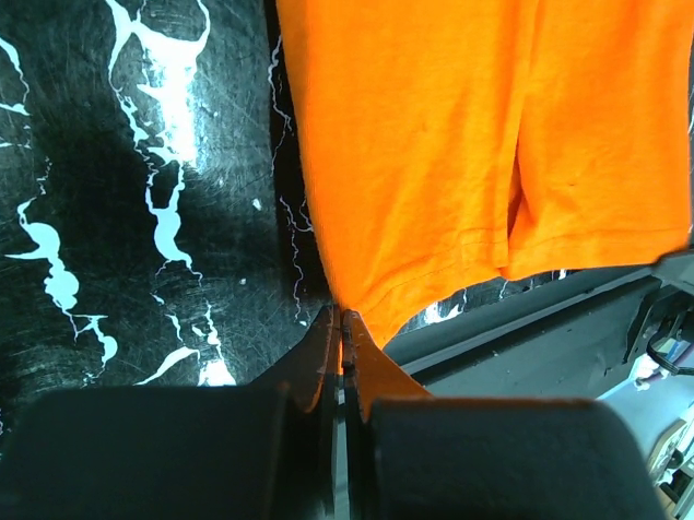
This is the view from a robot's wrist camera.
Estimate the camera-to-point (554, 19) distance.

0.179m, roughly.

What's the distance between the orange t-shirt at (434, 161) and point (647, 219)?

Looks like 0.137m.

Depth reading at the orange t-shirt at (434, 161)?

The depth is 0.176m.

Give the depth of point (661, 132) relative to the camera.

I'd estimate 0.212m.

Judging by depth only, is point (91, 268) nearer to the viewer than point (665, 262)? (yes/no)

yes

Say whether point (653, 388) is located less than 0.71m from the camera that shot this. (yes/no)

yes

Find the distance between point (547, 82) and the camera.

0.191m.

